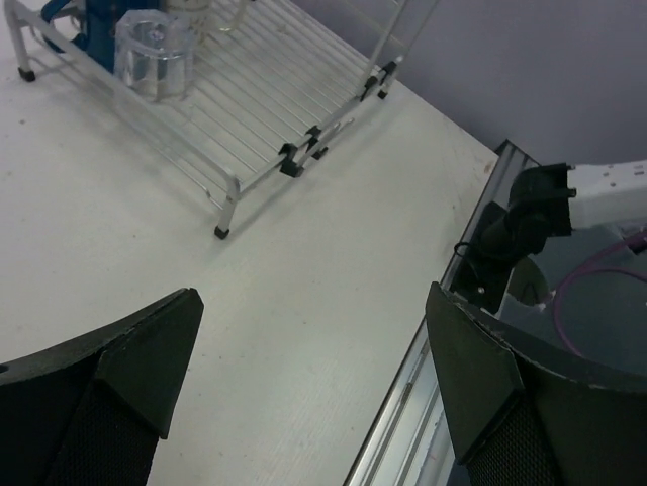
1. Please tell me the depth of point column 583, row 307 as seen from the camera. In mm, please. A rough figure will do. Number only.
607
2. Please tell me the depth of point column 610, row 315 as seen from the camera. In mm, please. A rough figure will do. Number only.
618
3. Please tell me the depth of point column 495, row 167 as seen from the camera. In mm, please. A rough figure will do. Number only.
718
